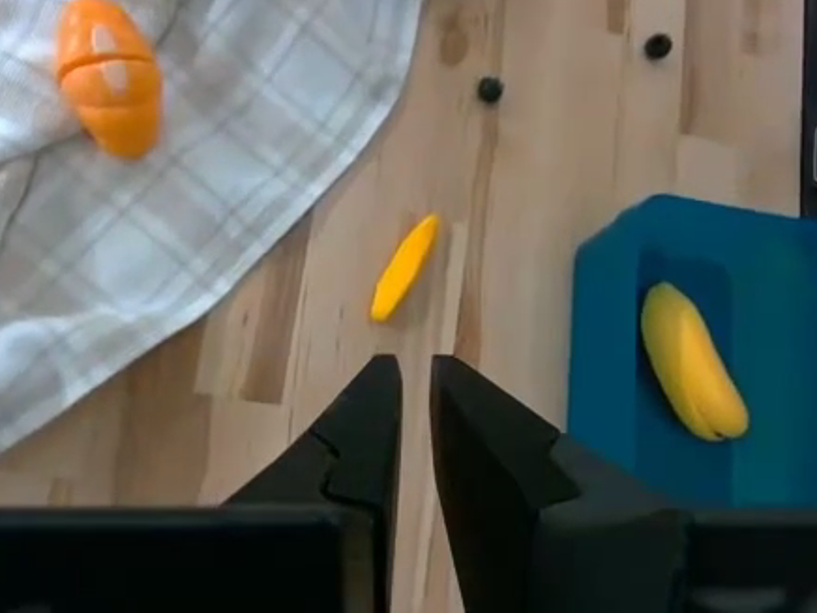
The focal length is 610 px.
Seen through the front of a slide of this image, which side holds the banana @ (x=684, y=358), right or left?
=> right
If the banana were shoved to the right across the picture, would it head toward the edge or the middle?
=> the edge
